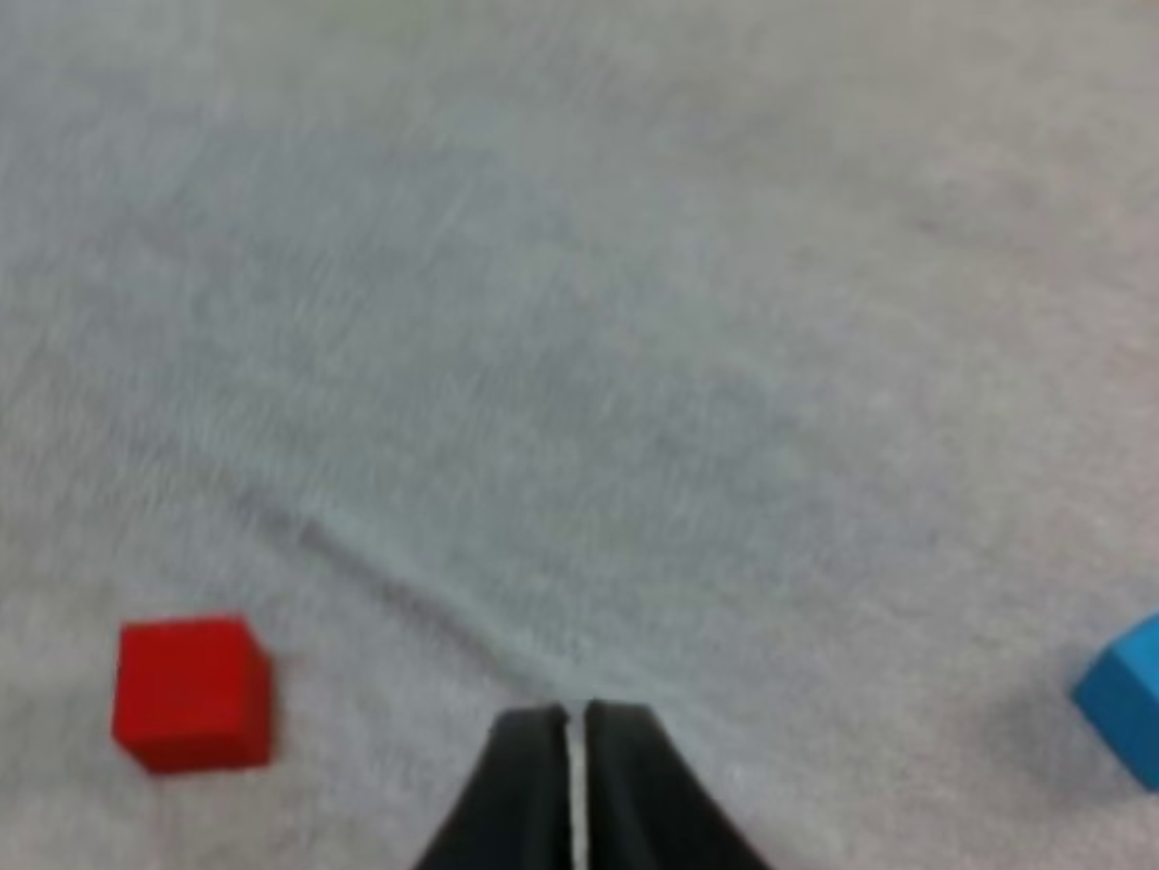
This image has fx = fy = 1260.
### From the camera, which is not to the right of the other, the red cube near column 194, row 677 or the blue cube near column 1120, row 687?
the red cube

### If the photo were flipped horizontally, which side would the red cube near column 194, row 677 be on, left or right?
right

